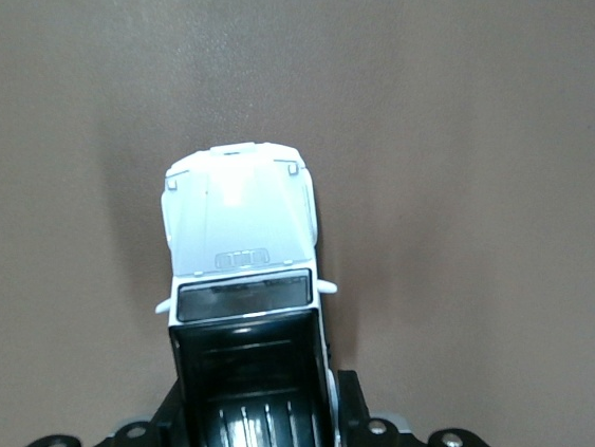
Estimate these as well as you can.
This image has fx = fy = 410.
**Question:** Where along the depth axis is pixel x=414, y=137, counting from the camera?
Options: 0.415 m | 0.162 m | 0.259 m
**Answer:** 0.162 m

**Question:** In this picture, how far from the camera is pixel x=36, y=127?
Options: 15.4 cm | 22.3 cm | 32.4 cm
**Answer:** 15.4 cm

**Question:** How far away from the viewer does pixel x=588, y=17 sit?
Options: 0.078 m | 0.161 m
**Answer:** 0.161 m

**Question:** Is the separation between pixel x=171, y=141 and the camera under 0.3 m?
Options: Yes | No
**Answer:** Yes

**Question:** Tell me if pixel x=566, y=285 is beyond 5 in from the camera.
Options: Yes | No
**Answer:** Yes

